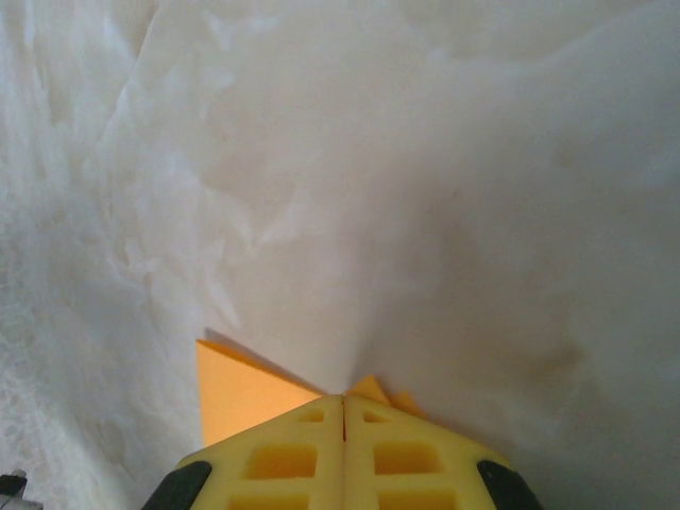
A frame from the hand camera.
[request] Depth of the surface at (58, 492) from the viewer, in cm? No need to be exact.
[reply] Close to 31 centimetres.
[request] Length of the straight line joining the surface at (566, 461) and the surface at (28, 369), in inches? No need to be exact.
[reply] The distance is about 15 inches.
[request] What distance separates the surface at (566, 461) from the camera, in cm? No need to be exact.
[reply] The surface at (566, 461) sits about 7 centimetres away.
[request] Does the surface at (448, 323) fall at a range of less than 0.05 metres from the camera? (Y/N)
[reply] N
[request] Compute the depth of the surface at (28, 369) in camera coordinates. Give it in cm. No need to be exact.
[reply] Maybe 31 centimetres.
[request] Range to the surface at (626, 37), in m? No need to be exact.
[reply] It's 0.05 metres away.
